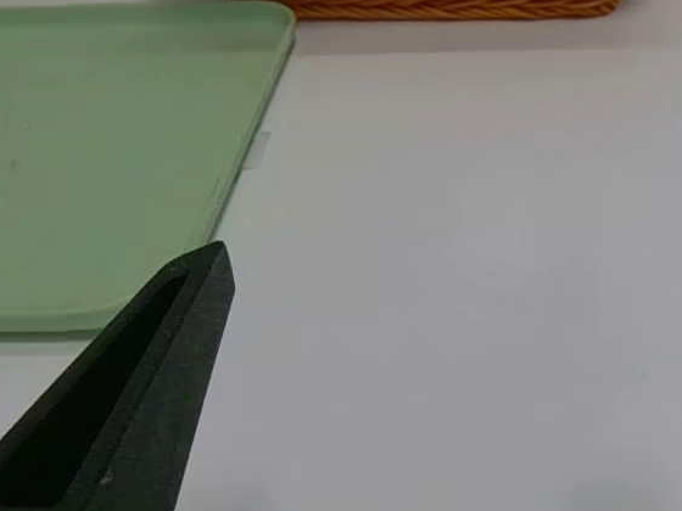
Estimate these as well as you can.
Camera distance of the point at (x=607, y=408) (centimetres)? Estimated at 22.7 cm.
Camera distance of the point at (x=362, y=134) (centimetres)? Estimated at 37.1 cm.
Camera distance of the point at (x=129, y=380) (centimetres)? Estimated at 9.4 cm.
